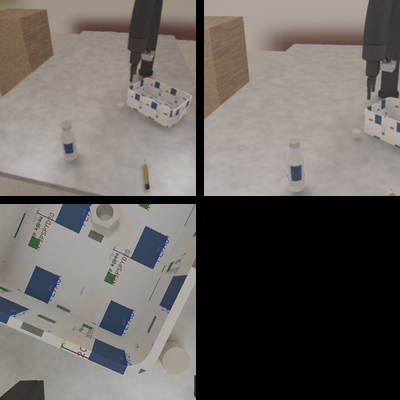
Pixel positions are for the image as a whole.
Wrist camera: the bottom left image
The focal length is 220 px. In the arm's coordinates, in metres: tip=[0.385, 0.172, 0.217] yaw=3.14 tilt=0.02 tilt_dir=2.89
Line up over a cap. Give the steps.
Cap: at (174, 358)
Spot straight below the gripper: (114, 327)
Gap right in the picture: about 0.058 m
Gap up in the picture: about -0.030 m
Picture right, in the arm's axes = (cos(yaw), sin(yaw)) = (cos(3.14), sin(3.14)) = (-1.000, 0.002)
Picture up, in the arm's axes = (-sin(yaw), cos(yaw)) = (-0.002, -1.000)
Move = gap right * picture right + gap up * picture up = 0.058 * (-1.000, 0.002) + (-0.030) * (-0.002, -1.000) = (-0.058, 0.030) m
New position = tip + move = (0.385, 0.172) + (-0.058, 0.030) = (0.327, 0.202) m
Length of the move = sqrt((-0.058)^2 + 0.030^2) = 0.065 m
Lined up before the move (within 0.02 m)? 0.065 >= 0.02, so no
